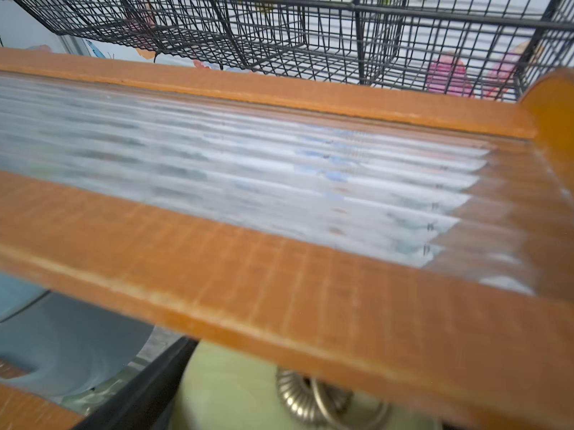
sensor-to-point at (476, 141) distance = 83 mm.
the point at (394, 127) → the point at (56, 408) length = 225 mm.
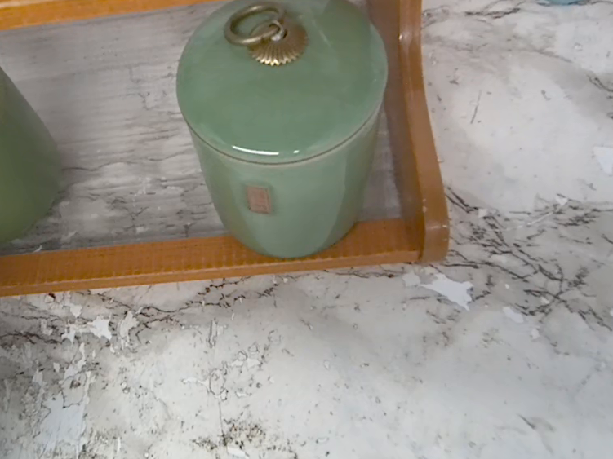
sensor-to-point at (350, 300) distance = 285 mm.
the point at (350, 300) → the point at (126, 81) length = 180 mm.
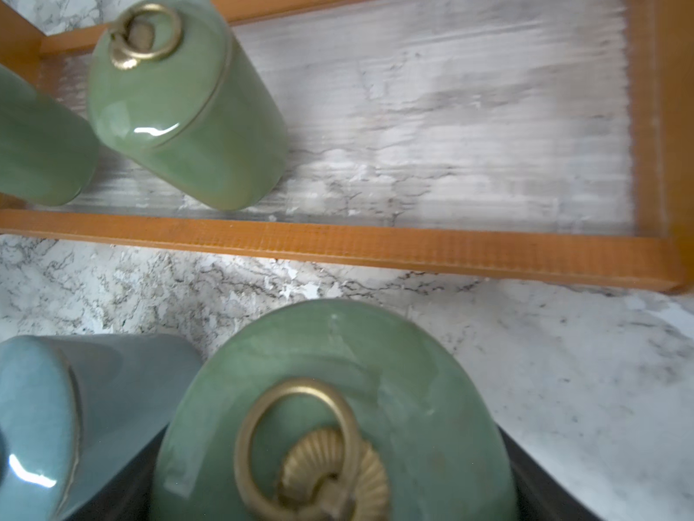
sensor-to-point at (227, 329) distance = 188 mm.
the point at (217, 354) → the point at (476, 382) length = 135 mm.
